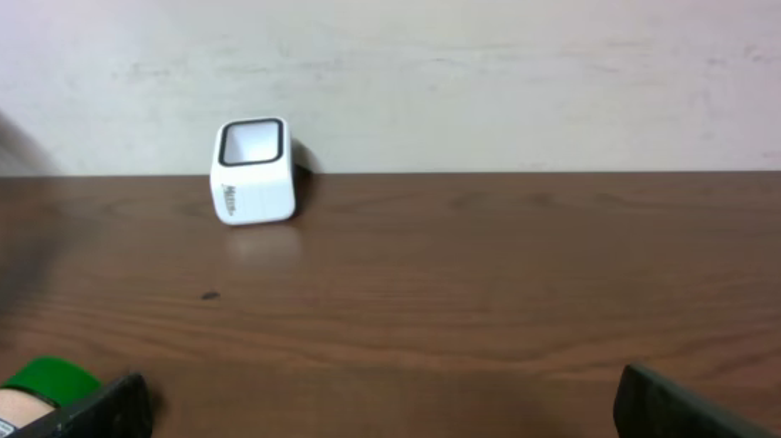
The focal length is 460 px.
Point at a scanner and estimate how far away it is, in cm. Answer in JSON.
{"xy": [252, 169], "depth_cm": 49.1}
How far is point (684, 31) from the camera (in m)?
0.486
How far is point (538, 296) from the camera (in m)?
0.379
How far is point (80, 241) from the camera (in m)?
0.515
